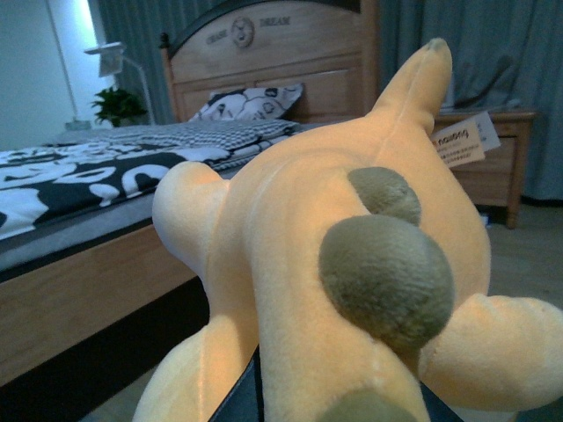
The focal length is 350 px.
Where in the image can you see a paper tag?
[463, 141]

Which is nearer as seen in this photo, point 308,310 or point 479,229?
point 308,310

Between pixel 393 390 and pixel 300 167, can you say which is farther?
pixel 300 167

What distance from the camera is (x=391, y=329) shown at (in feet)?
0.19

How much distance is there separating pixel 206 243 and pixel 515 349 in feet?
0.38

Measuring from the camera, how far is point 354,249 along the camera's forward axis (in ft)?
0.20

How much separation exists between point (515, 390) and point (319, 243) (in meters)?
0.10

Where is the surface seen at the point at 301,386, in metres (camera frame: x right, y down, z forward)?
(0.003, 0.028, 0.058)

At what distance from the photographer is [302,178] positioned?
3.40 inches

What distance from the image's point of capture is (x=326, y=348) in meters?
0.06

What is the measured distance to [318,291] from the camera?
0.06 m

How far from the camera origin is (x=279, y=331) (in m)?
0.07

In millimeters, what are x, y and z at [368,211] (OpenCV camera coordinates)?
(19, -1, 77)

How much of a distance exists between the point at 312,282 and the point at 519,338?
9.7cm

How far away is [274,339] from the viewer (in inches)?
2.57

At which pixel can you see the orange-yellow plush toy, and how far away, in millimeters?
[290,264], 69 millimeters

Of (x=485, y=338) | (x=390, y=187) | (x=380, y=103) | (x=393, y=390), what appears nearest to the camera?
(x=393, y=390)

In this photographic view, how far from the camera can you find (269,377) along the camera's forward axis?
0.06 m
